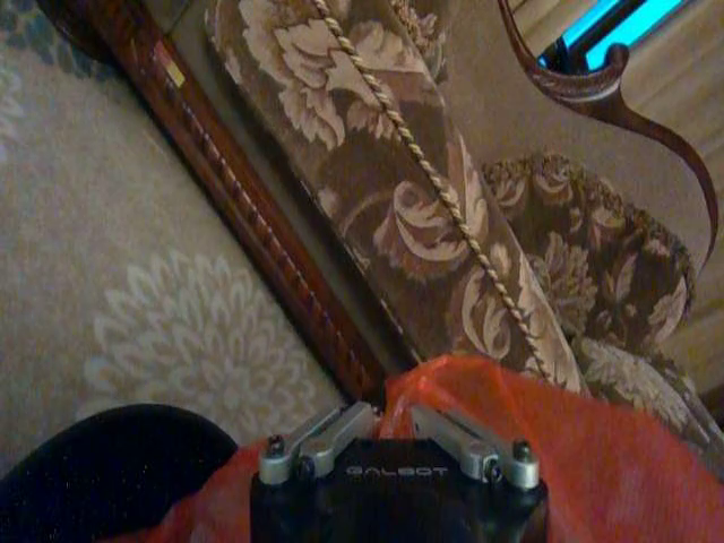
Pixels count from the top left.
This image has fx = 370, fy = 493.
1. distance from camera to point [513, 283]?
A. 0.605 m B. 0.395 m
A. 0.605 m
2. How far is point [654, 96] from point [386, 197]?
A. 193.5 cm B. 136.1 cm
A. 193.5 cm
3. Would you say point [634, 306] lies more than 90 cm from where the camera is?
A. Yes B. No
A. Yes
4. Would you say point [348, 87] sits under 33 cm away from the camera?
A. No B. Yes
A. No
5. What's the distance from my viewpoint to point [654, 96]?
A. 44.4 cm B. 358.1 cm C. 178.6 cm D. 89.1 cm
C. 178.6 cm
